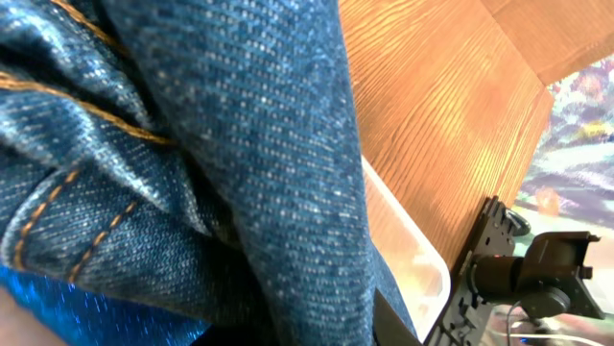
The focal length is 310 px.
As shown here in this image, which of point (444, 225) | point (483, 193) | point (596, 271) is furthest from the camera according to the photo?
point (483, 193)

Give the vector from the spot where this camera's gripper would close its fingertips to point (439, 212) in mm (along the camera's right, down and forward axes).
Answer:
(203, 26, 382)

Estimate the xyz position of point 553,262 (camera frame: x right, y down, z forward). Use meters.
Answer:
(0.262, 0.095, 0.330)

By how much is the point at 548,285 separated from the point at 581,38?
0.593 m

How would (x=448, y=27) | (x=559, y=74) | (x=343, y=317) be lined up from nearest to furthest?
(x=343, y=317), (x=448, y=27), (x=559, y=74)

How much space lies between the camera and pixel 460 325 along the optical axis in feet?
1.322

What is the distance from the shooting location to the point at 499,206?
517mm

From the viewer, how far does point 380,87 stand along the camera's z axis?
485 millimetres

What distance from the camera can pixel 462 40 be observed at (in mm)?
618

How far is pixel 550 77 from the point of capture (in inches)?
28.29

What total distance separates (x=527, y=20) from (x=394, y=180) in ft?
1.721

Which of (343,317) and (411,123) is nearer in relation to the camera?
(343,317)

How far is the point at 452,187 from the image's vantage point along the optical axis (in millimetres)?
504

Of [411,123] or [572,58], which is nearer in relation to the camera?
[411,123]

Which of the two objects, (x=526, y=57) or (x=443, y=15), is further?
(x=526, y=57)

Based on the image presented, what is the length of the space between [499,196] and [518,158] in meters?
0.114

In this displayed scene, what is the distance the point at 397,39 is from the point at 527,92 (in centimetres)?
36.7

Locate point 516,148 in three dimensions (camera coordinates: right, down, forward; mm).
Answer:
(413, -50, 612)

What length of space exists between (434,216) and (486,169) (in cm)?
17.0

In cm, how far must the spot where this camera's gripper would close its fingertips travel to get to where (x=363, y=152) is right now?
35.9

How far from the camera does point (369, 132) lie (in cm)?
45.4

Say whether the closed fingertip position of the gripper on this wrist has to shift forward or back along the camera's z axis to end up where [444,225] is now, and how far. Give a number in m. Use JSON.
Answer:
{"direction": "forward", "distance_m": 0.381}

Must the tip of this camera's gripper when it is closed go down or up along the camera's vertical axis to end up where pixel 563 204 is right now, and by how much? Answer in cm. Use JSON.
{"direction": "down", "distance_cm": 5.7}

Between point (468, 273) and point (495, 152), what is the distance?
0.268 metres

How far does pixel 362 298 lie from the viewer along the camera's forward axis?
0.213 feet

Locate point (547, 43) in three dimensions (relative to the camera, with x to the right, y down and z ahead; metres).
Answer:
(0.522, -0.283, 0.672)

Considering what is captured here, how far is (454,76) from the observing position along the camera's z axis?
0.577 meters
